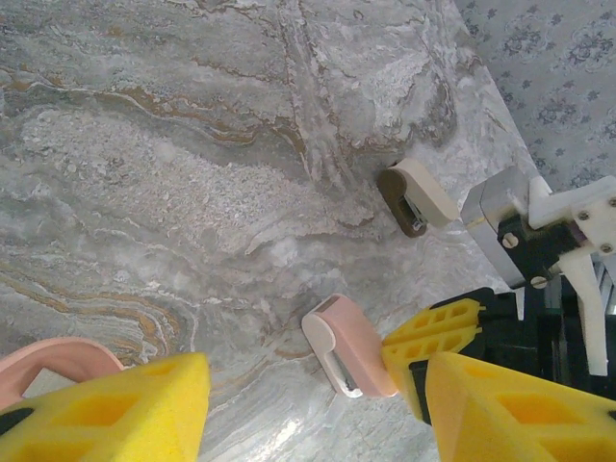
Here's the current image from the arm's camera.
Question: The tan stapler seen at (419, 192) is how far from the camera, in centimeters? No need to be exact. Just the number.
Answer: 29

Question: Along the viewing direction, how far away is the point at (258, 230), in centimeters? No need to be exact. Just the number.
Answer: 24

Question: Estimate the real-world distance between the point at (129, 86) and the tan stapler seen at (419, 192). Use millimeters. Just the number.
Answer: 210

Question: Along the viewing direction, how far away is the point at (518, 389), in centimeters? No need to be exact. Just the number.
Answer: 7

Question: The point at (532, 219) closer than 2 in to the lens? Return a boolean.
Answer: False

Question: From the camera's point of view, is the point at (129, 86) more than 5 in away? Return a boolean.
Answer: True

